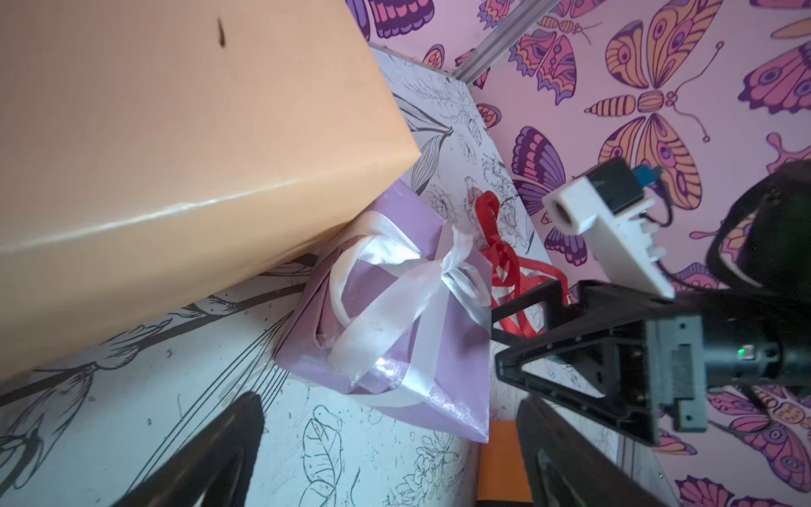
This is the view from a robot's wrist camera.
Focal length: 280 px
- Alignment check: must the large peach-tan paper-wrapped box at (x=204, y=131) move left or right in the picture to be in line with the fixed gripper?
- right
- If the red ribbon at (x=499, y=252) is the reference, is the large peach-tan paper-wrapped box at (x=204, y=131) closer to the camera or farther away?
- closer
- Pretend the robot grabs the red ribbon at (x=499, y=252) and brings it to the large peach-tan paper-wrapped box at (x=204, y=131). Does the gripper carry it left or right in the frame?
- left
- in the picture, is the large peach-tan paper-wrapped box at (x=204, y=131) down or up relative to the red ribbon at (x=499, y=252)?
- up
